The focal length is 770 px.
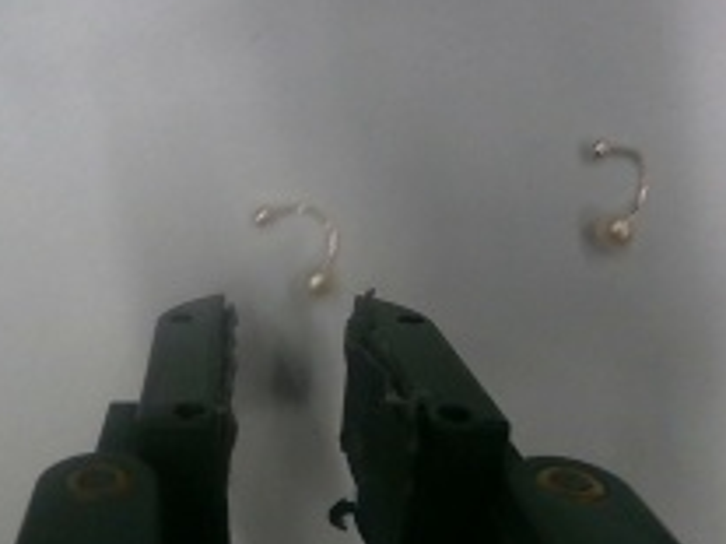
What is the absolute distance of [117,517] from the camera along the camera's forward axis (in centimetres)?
6.1

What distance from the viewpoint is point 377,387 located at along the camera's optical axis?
0.271 feet

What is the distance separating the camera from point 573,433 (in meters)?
0.134

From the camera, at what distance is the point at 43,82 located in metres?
0.103

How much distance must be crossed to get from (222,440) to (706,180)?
0.304 feet

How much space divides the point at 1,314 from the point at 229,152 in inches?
1.64

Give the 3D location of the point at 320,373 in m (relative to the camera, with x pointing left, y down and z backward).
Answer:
(0.007, 0.016, -0.121)

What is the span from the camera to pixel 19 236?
105 millimetres

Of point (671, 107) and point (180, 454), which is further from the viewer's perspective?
point (671, 107)

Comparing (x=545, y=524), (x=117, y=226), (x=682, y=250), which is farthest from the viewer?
(x=682, y=250)

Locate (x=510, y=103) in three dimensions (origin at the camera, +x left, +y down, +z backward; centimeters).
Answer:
(-2.1, -2.5, -12.1)

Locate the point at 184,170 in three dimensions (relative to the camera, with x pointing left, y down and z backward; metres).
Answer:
(0.026, -0.015, -0.110)

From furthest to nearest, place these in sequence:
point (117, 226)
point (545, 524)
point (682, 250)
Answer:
point (682, 250), point (117, 226), point (545, 524)

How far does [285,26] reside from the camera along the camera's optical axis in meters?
0.110

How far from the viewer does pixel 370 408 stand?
0.084m

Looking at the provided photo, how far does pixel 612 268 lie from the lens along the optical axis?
5.12 inches

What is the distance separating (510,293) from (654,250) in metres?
0.024

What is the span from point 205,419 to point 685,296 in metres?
0.091

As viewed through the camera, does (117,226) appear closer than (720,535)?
Yes

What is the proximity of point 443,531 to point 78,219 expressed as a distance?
6.8cm

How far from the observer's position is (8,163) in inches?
4.06
